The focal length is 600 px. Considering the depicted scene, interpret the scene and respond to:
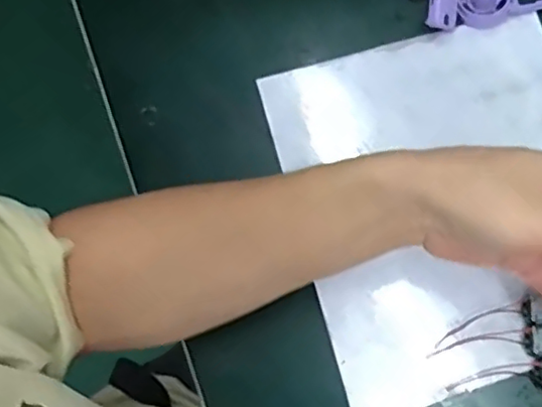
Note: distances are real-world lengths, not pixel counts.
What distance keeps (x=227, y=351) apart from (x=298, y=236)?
0.370ft

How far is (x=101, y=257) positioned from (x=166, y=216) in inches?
1.51

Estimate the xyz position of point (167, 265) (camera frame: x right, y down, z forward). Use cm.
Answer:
(-4.9, 3.3, 33.3)

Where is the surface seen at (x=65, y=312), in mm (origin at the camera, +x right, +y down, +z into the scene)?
(-101, 58, 346)

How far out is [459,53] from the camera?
0.423 metres

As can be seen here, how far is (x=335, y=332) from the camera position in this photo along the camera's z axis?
1.249 feet

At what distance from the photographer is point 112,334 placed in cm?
36.0

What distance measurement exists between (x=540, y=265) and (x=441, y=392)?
0.358 feet

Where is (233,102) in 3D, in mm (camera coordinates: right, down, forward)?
(-24, -75, 472)

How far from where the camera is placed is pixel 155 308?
346 mm

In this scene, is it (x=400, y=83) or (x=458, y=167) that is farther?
(x=400, y=83)

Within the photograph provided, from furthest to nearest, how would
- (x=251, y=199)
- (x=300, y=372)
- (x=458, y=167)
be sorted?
(x=300, y=372) > (x=251, y=199) > (x=458, y=167)

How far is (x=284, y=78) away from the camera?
43.7 cm

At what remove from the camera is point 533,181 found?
0.265 m

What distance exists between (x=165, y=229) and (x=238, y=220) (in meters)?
0.040

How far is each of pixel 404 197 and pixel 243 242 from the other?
86 mm

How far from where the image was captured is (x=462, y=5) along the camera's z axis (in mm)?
422

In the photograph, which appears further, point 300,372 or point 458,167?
point 300,372

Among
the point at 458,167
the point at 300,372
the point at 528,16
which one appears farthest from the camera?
the point at 528,16

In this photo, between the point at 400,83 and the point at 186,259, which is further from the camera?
the point at 400,83

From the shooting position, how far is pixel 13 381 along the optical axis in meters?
0.285

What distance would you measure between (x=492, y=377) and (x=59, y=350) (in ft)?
0.803

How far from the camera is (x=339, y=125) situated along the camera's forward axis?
1.374 ft
